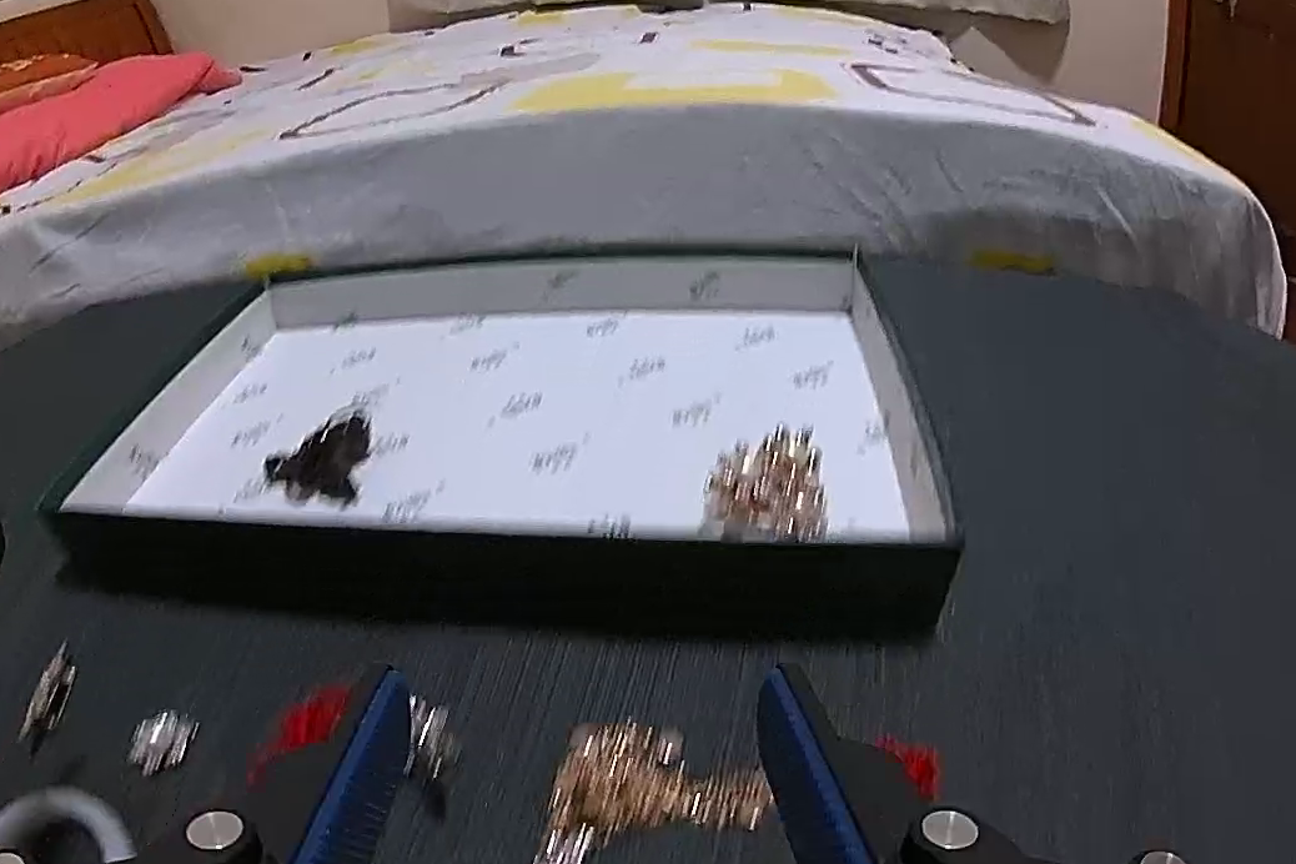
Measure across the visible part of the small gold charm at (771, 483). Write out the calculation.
Real size ≈ 3.9 cm
Opposite edges: (707, 483), (820, 483)
Size in pixels = 820 - 707 = 113 px
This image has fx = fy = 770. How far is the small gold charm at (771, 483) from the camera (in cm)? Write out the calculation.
Depth = focal length × real size / size in pixels = 770 × 3.9 / 113 = 26.6 cm
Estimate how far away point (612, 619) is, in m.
0.230
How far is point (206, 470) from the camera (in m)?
0.319
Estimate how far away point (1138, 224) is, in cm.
44.7
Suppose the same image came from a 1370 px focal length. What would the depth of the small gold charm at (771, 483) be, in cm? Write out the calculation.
Depth = focal length × real size / size in pixels = 1370 × 3.9 / 113 = 47.3 cm
